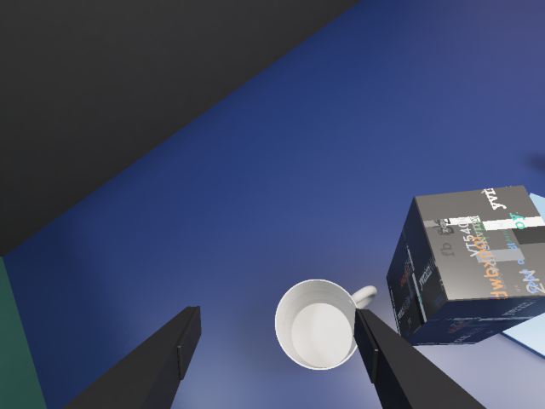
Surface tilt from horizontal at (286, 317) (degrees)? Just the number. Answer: 84
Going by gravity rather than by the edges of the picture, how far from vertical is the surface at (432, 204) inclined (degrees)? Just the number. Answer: 90
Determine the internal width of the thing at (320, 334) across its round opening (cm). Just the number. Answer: 8.1
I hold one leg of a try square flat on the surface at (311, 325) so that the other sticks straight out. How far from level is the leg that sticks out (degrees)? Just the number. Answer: 90
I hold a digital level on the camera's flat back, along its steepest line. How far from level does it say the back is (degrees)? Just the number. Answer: 35
